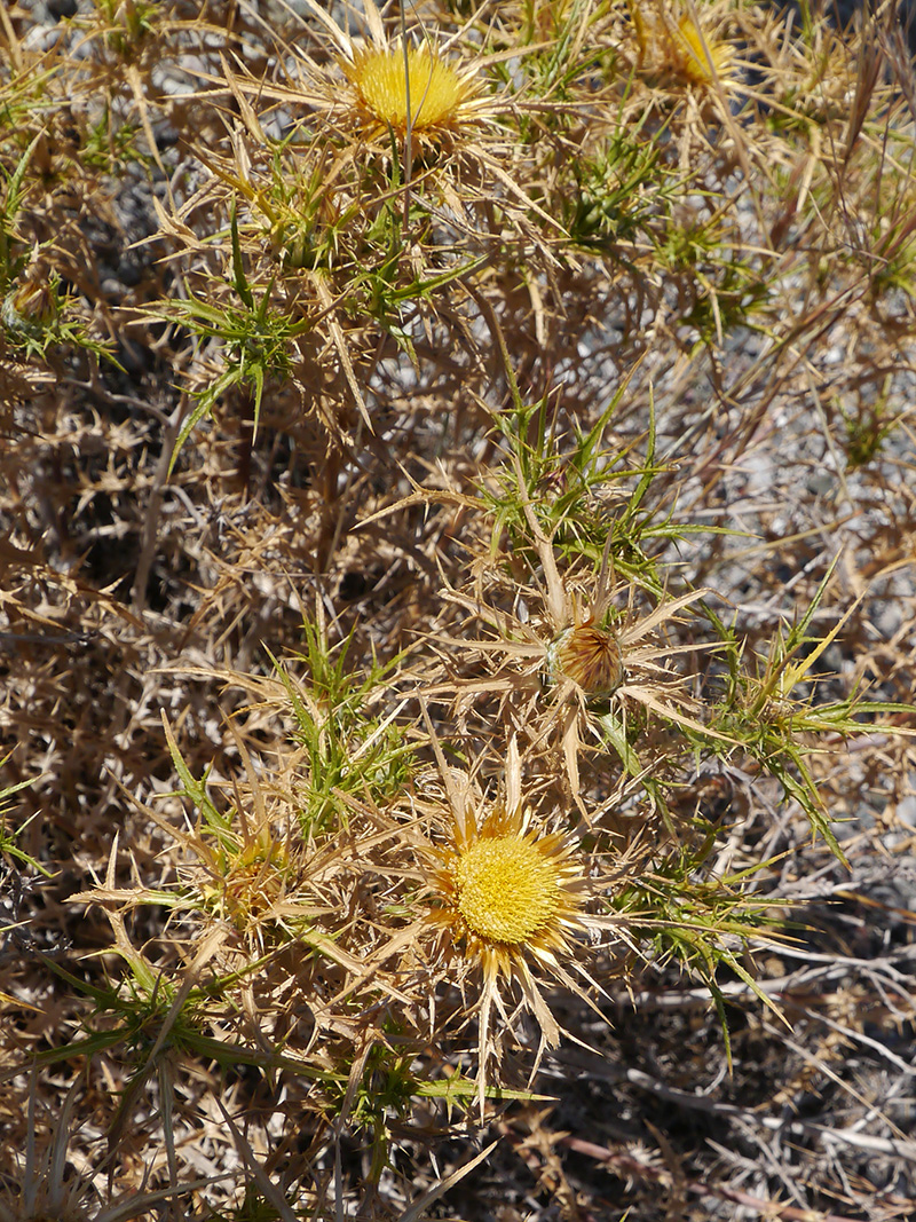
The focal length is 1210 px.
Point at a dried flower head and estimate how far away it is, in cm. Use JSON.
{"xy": [587, 659], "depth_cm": 22.0}
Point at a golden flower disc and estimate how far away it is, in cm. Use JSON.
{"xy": [395, 84], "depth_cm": 24.5}
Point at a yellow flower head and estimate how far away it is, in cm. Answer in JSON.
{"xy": [508, 893], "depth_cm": 22.8}
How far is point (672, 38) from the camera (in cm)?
30.3
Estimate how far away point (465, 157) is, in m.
0.256
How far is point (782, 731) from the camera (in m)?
0.247
